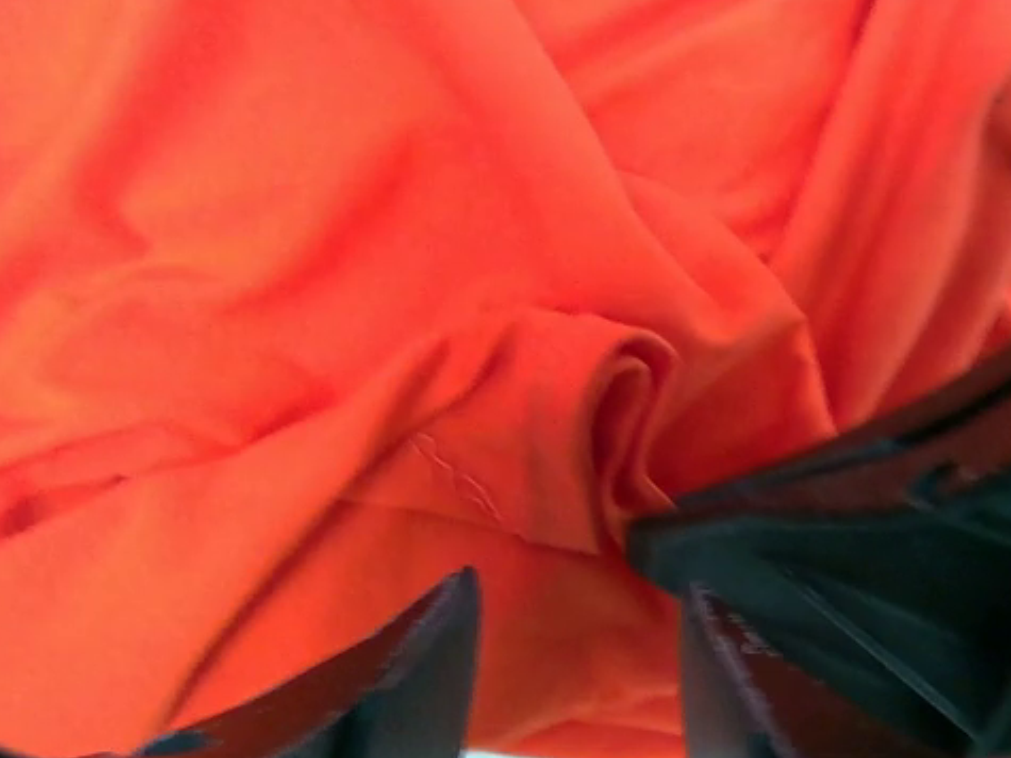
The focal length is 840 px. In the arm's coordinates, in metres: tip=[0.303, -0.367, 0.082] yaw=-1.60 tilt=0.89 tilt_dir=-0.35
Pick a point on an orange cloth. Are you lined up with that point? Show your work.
Orange cloth: at (345, 290)
Where the gripper would land if lowered vertically: (519, 565)
Offset right in the image ≈ -0.036 m
Offset up in the image ≈ 0.062 m
Image right, in the arm's axes = (cos(yaw), sin(yaw)) = (cos(-1.60), sin(-1.60)) = (-0.029, -1.000)
Image up, in the arm's axes = (-sin(yaw), cos(yaw)) = (1.000, -0.029)
Move = offset right × image right + offset up × image up = -0.036 × (-0.029, -1.000) + 0.062 × (1.000, -0.029) = (0.063, 0.034) m
Target = tip + move = (0.303, -0.367) + (0.063, 0.034) = (0.366, -0.333) m
Distance to move = √(0.063² + 0.034²) = 0.072 m
Lined up (within 0.02 m)? 0.072 ≥ 0.02, so no
